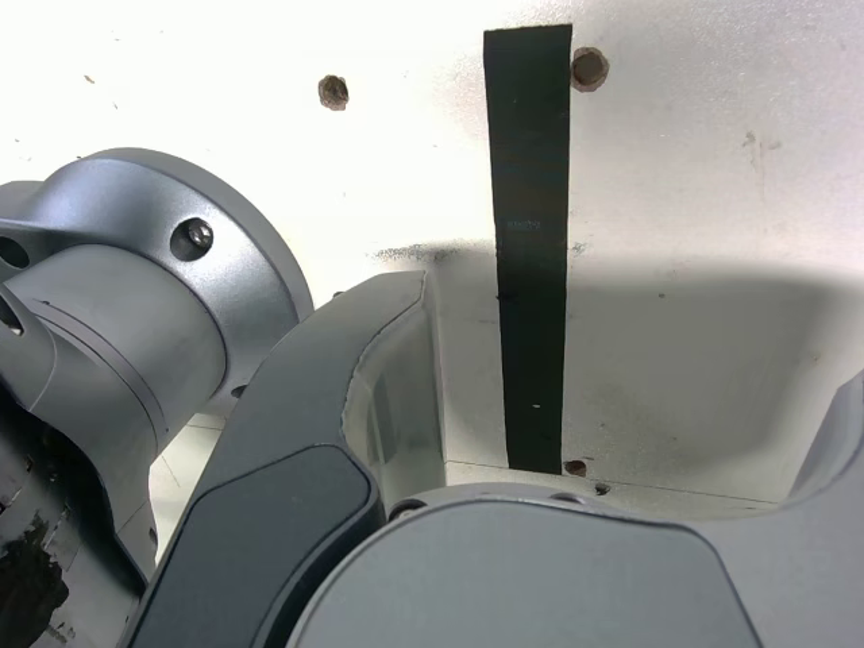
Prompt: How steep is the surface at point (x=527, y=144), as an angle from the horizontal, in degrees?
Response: roughly 1°

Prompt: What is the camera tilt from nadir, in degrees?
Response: roughly 38°

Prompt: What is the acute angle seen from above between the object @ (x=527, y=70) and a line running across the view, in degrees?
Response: roughly 83°

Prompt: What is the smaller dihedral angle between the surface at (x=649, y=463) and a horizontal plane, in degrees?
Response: roughly 0°

